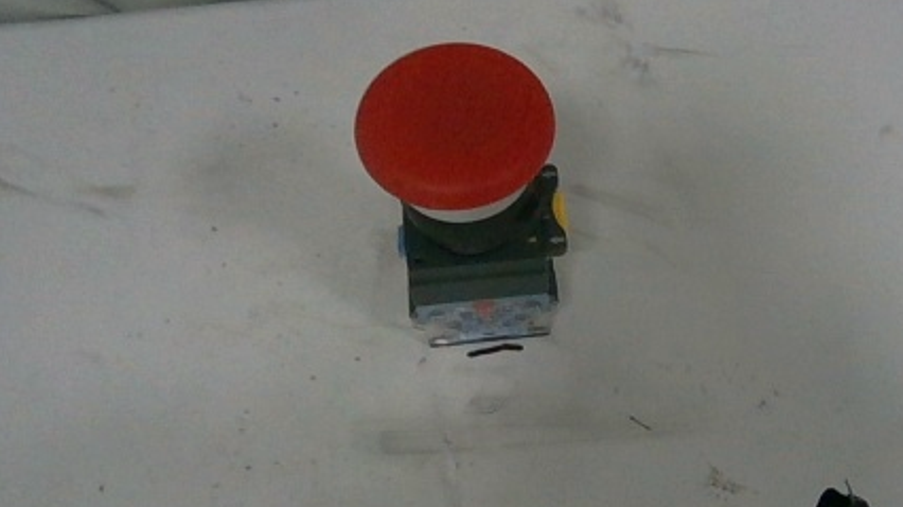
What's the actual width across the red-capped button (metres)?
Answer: Around 0.038 m.
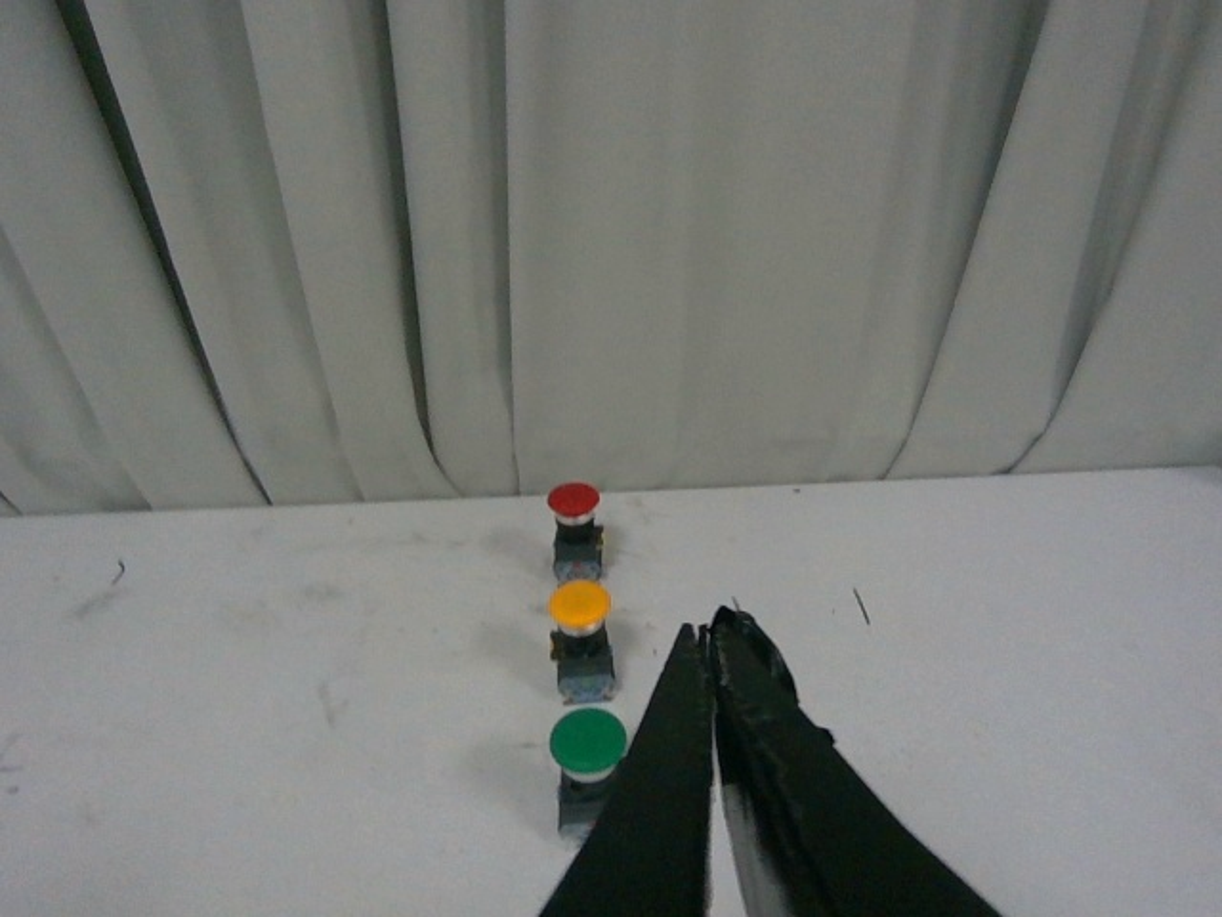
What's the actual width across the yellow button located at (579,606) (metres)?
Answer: Around 0.036 m.
